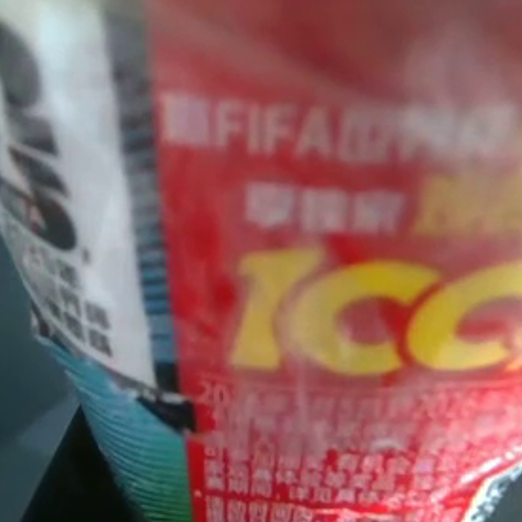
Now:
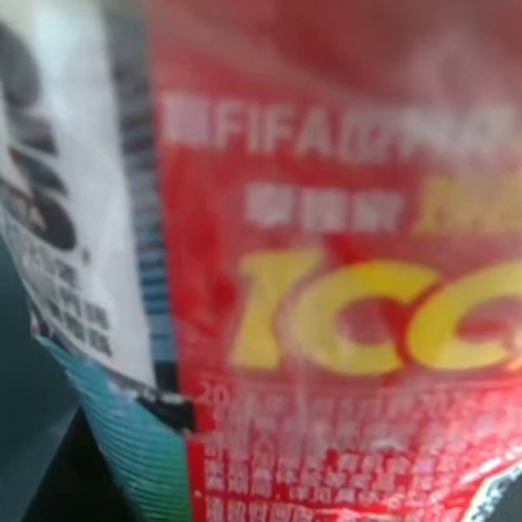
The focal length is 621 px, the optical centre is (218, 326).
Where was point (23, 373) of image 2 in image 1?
[1, 374]
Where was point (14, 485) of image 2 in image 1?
out of view
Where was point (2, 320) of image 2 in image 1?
out of view
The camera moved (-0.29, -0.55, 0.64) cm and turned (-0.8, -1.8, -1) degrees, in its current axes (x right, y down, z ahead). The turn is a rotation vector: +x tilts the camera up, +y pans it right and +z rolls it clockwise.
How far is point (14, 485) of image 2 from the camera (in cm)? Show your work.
Same point in image 1: out of view, so can't triangulate
Depth ≈ 27.9 cm
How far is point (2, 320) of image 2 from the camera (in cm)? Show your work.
Same point in image 1: out of view, so can't triangulate
Depth ≈ 33.3 cm
